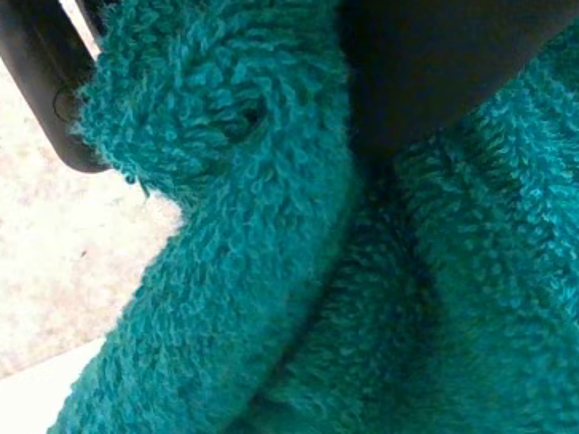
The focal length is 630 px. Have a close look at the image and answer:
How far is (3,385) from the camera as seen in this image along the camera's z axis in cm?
68.6

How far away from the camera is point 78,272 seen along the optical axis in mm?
700

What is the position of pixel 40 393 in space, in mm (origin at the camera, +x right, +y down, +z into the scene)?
(-252, 178, 638)

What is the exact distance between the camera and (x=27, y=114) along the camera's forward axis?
0.65 meters

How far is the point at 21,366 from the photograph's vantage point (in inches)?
27.60

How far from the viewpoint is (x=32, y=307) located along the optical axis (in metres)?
0.69

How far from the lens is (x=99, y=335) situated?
0.72m

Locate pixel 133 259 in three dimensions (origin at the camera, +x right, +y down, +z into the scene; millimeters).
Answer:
(-179, 47, 716)

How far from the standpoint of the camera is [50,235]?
68.2 centimetres

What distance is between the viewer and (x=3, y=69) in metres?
0.63

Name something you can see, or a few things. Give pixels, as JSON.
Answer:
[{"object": "towel", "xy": [273, 185]}]
